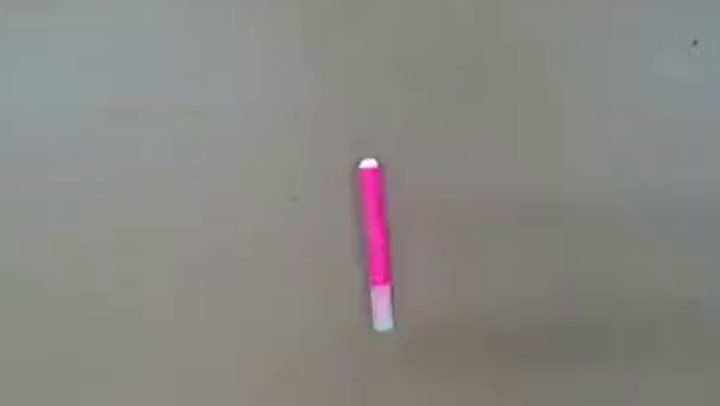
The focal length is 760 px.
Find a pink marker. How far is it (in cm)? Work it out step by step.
Pixel: (367, 170)
Endpoints: (369, 158), (383, 331)
Span in pixels = √((383 − 369)² + (331 − 158)²) = 174 px
Physical span ≈ 13.5 cm
Depth = focal length × physical span / span in pixels = 760 × 13.5 / 174 = 59.0 cm
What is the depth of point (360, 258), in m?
0.59
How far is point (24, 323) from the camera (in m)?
0.60
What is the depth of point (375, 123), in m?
0.57
